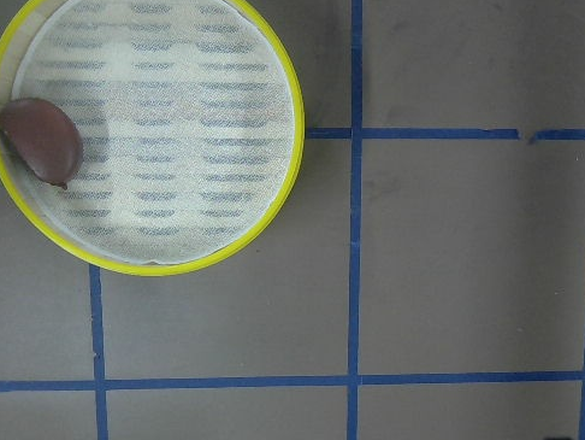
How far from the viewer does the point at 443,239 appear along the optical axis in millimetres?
524

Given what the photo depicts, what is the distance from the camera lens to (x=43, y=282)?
53.4cm

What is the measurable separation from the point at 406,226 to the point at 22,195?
32.2 centimetres

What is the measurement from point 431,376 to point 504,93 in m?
0.281

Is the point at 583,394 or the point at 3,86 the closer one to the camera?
the point at 3,86

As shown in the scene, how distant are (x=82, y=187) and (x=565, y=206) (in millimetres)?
430

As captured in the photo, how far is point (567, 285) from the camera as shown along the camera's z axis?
527 millimetres

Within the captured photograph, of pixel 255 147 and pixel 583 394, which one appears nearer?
pixel 255 147

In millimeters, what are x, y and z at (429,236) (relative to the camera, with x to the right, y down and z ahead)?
(131, 16, 524)

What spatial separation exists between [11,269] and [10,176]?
0.511 feet

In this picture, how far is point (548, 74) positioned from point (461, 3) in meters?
0.104

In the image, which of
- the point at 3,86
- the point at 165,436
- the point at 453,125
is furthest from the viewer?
the point at 165,436

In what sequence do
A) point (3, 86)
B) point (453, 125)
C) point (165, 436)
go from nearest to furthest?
point (3, 86) → point (453, 125) → point (165, 436)

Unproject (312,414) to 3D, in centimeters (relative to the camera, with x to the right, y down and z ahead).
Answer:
(2.0, 19.2, 54.3)

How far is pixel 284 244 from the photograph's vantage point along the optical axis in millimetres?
527

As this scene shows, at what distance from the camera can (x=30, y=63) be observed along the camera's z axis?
1.392 ft

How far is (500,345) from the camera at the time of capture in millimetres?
534

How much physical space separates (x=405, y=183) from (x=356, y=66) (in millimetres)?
115

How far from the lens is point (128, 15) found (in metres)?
0.423

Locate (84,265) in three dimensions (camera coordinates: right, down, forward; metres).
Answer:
(-0.193, 0.043, 0.532)

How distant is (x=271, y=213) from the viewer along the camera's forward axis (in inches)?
16.40

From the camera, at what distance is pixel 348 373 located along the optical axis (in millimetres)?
539

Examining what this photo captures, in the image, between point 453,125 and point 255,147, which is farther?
point 453,125
